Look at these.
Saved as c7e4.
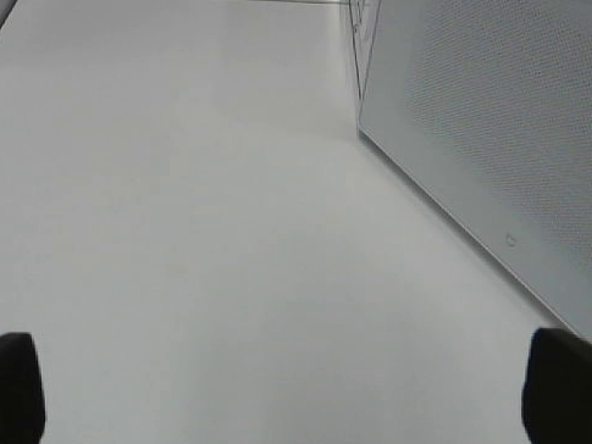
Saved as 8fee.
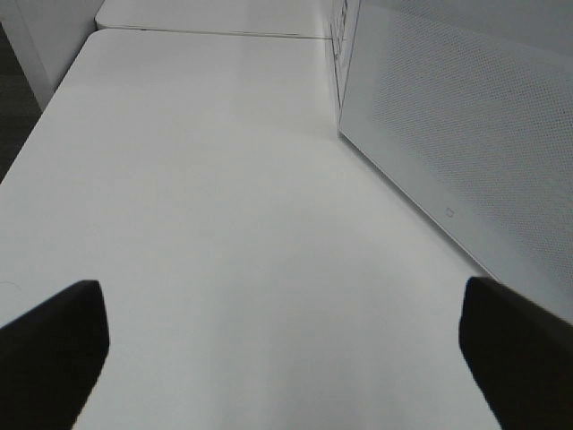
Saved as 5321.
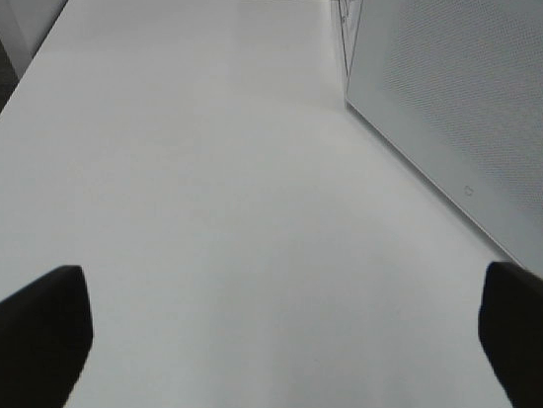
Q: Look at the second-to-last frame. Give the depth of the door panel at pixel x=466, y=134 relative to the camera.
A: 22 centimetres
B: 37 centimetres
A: B
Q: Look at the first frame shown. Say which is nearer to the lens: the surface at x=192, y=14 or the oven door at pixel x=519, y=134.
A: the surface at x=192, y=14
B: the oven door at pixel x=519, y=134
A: B
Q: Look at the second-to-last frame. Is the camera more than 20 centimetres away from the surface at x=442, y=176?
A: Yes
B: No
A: A
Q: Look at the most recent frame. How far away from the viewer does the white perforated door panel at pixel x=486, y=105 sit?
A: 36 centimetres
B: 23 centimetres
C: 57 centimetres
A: A
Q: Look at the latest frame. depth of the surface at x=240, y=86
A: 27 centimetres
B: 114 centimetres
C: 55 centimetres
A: C
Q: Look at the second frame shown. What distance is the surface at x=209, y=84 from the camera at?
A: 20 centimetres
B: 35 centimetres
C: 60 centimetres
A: C
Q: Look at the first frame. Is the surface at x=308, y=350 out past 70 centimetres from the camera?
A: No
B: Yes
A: A
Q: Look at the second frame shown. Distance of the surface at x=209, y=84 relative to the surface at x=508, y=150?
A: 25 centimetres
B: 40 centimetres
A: B
